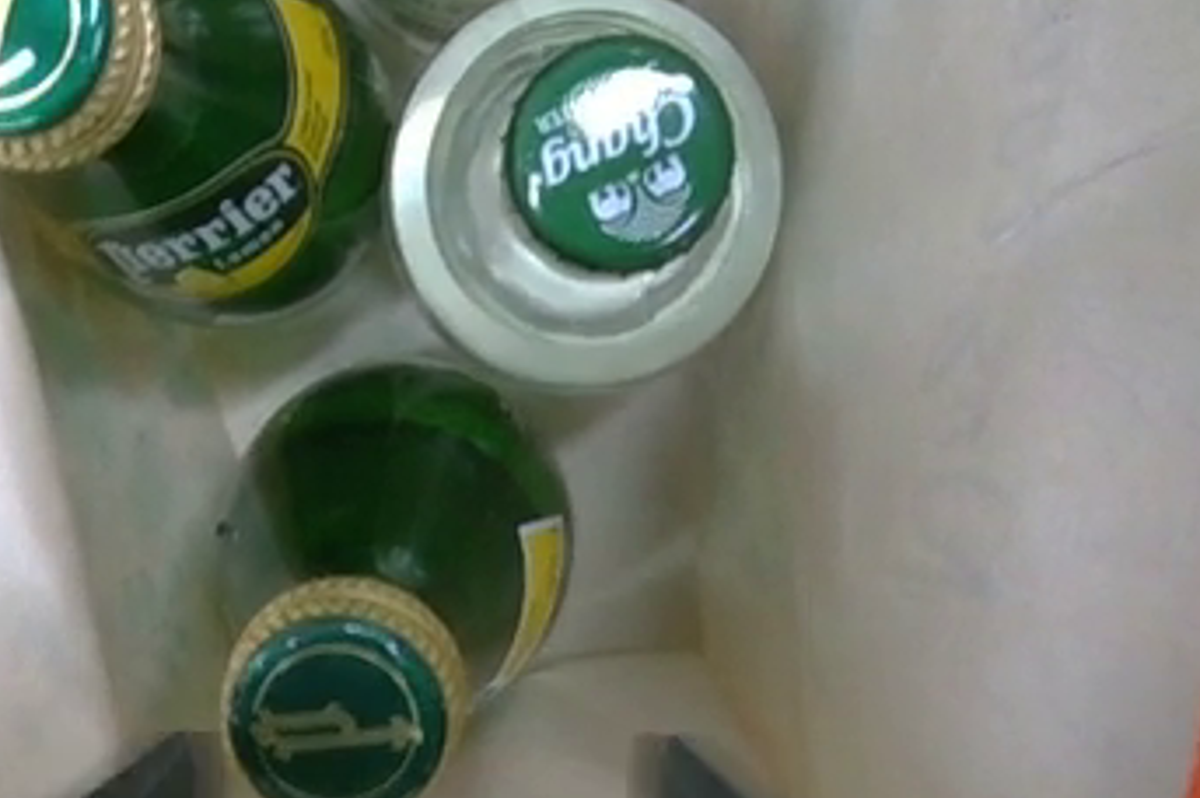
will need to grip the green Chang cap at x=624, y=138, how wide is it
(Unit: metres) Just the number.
0.027
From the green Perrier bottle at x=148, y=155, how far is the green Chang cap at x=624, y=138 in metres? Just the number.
0.065
